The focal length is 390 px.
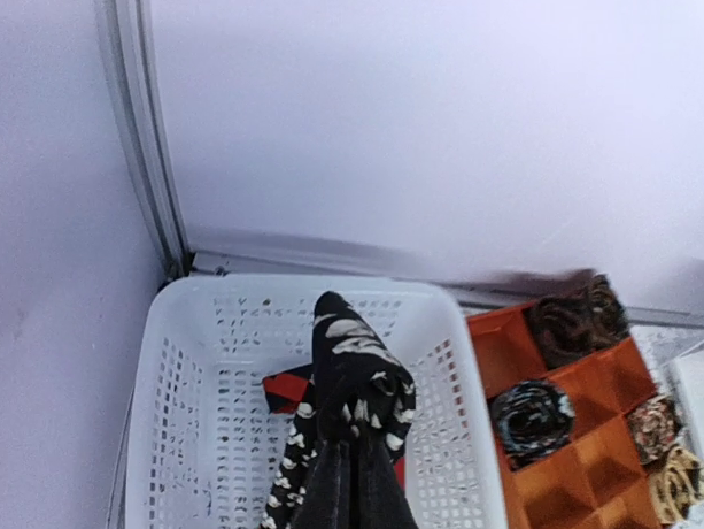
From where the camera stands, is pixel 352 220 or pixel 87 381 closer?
pixel 87 381

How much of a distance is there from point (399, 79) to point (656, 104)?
0.234m

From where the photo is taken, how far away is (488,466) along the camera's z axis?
0.850 feet

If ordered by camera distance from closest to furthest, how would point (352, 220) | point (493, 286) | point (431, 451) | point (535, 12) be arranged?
point (535, 12) → point (431, 451) → point (352, 220) → point (493, 286)

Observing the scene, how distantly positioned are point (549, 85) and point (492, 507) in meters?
0.328

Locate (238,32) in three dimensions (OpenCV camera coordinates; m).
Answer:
(-0.083, -0.168, 0.243)

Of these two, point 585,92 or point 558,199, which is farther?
point 558,199

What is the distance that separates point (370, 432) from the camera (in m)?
0.092

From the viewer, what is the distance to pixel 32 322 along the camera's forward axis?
0.649ft

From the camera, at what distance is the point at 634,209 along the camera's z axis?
1.180 ft

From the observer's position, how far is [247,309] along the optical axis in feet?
1.086

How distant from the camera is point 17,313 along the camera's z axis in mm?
182

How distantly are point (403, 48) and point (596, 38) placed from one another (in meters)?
0.151

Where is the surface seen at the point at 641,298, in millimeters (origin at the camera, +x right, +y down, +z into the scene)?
(460, 56, 506)

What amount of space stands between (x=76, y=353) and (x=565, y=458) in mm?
475

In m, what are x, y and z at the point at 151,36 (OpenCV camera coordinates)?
(-0.154, -0.173, 0.237)

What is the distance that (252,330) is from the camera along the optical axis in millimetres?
350

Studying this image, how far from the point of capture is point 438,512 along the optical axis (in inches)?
11.36

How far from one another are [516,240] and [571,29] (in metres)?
0.246

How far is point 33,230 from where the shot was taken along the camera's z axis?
7.56 inches

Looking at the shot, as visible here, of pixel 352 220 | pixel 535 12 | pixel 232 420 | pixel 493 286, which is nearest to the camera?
pixel 535 12

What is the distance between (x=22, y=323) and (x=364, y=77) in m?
0.296

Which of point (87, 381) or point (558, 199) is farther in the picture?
point (558, 199)
